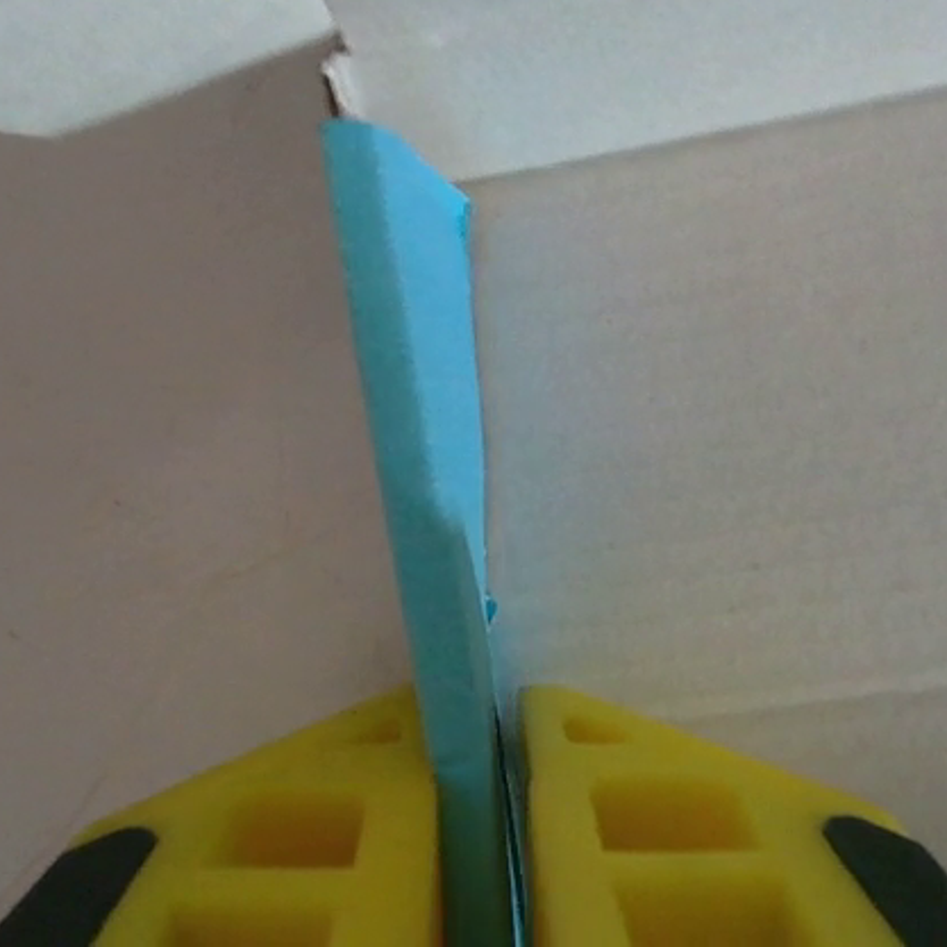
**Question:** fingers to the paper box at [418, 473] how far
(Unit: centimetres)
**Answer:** Approximately 3.5 cm

